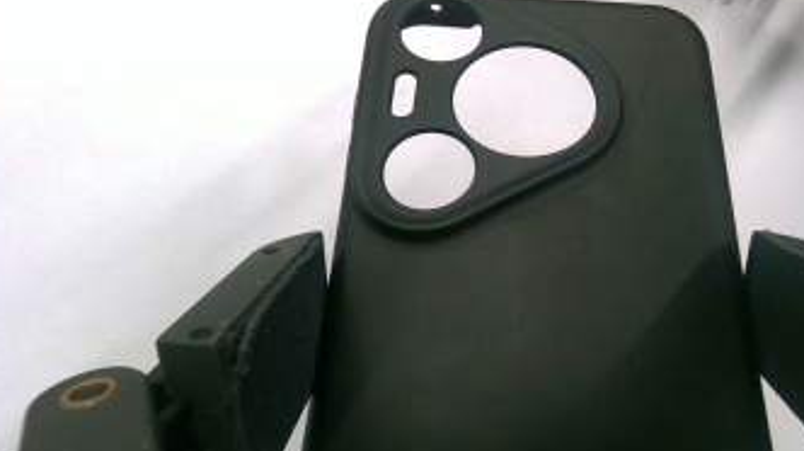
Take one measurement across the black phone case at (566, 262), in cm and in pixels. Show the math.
True size ≈ 6.6 cm
Edge pixels: (334, 261), (738, 264)
Size in pixels = √((738 - 334)² + (264 - 261)²) = 404 px
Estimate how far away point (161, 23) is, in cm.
21.8
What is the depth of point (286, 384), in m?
0.075
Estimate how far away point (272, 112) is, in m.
0.205
